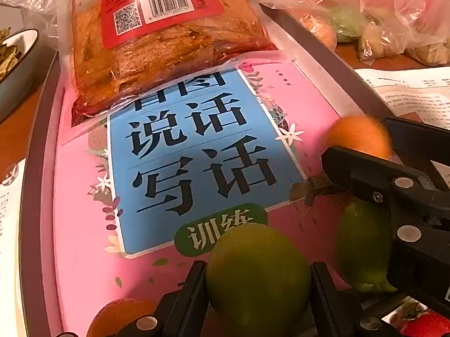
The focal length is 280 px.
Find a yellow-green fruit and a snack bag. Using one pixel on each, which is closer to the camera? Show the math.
Yellow-green fruit: at (258, 276), depth ≈ 9.5 cm
Snack bag: at (156, 15), depth ≈ 16.6 cm
Comparison: 9.5 < 16.6
Closer: yellow-green fruit
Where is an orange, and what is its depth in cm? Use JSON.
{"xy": [125, 310], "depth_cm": 9.2}
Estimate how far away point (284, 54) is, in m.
0.232
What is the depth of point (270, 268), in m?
0.097
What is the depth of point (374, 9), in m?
0.234
